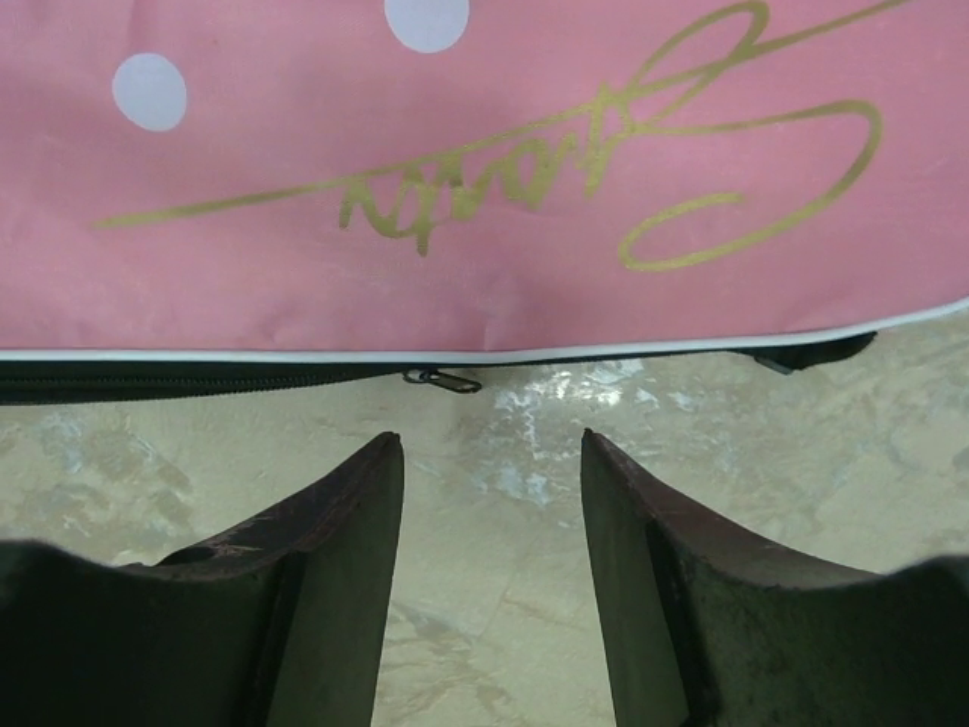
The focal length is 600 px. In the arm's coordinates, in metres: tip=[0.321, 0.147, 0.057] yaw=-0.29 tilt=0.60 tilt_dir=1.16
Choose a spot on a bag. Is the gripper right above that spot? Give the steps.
Bag: at (321, 190)
Spot straight below the gripper: (481, 391)
Offset right in the image ≈ -0.042 m
Offset up in the image ≈ 0.061 m
Image right, in the arm's axes = (cos(yaw), sin(yaw)) = (cos(-0.29), sin(-0.29)) = (0.958, -0.286)
Image up, in the arm's axes = (-sin(yaw), cos(yaw)) = (0.286, 0.958)
Move = offset right × image right + offset up × image up = -0.042 × (0.958, -0.286) + 0.061 × (0.286, 0.958) = (-0.023, 0.070) m
New position = tip + move = (0.321, 0.147) + (-0.023, 0.070) = (0.298, 0.217) m
Length of the move = √((-0.023)² + 0.070²) = 0.074 m
Lined up (within 0.02 m)? 0.074 ≥ 0.02, so no
